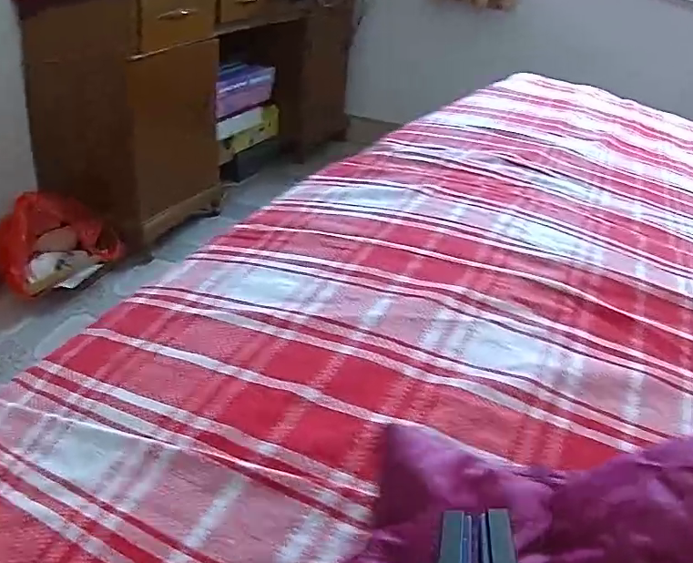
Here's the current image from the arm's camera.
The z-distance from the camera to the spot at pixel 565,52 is 183.2 cm.
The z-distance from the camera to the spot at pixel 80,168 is 153.6 cm.
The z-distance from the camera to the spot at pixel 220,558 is 20.9 cm.
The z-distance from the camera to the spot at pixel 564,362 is 30.7 cm.
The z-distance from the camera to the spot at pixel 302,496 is 23.6 cm.
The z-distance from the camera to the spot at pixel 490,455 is 25.1 cm.
